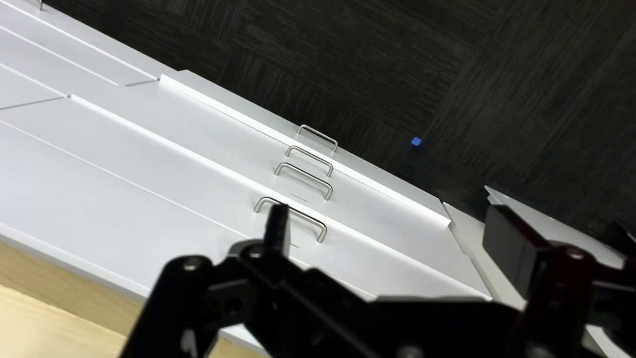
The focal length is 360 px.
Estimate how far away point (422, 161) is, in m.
1.131
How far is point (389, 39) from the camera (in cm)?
102.0
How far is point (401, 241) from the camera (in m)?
0.677
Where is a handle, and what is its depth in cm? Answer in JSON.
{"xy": [323, 226], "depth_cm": 52.7}
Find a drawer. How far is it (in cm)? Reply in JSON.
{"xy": [193, 85], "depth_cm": 88.1}
